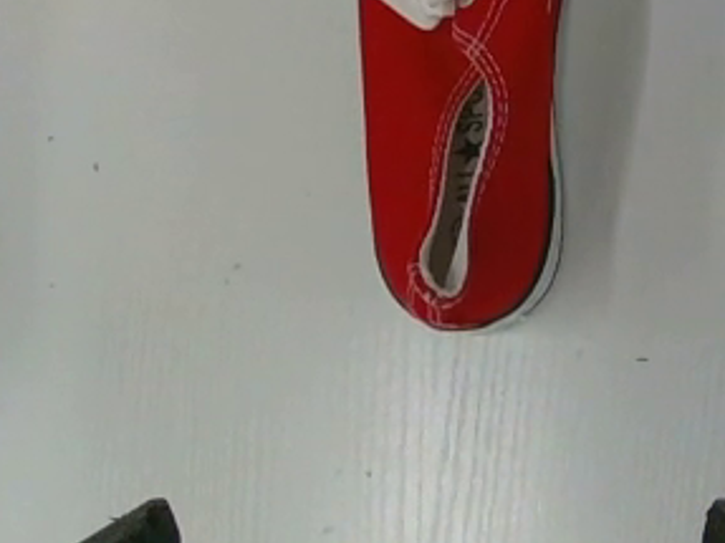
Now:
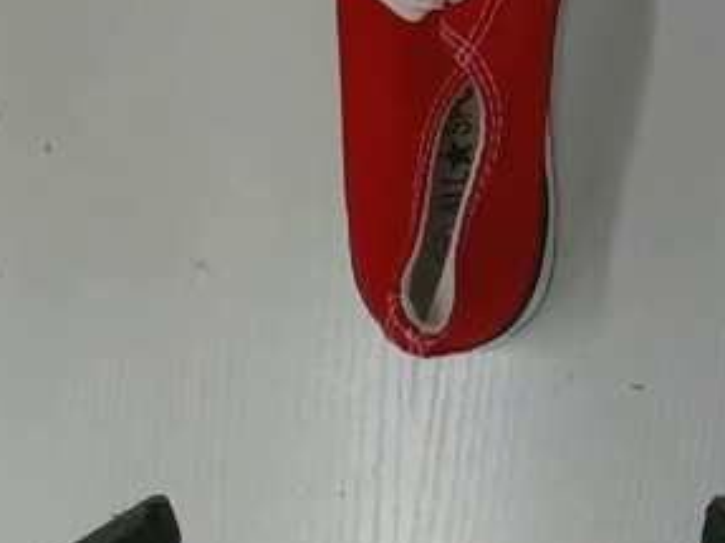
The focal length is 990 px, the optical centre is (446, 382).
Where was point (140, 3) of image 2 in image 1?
[180, 32]
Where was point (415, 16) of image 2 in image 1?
[430, 24]
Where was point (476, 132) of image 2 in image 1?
[485, 124]
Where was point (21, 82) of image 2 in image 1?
[72, 107]
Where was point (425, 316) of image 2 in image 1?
[442, 283]
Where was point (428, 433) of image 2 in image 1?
[448, 412]
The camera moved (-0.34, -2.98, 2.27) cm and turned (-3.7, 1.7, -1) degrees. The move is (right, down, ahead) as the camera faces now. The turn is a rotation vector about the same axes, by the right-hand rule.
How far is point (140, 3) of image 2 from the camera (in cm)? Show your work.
Same point in image 1: (180, 32)
Lens distortion: small
With the camera's turn undone = (180, 32) rotated by (3.7, -1.7, 1) degrees = (148, -50)
Disparity in y = -50 - 3 = -53 px
Pixels from centre = -50 - 382 = -432 px
Depth = (focal length * move down - pixels from centre * move ahead) / disparity = (990 * (-2.98) - (-432) * 2.27) / (-53) = (-2950.2 - (-980.64)) / (-53) = -1969.56 / (-53) = 37.2 cm
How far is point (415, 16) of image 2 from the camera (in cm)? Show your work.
Same point in image 1: (430, 24)
Lens distortion: small
With the camera's turn undone = (430, 24) rotated by (3.7, -1.7, 1) degrees = (407, -51)
Disparity in y = -51 - 16 = -67 px
Pixels from centre = -51 - 382 = -433 px
Depth = (focal length * move down - pixels from centre * move ahead) / disparity = (990 * (-2.98) - (-433) * 2.27) / (-67) = (-2950.2 - (-982.91)) / (-67) = -1967.29 / (-67) = 29.4 cm
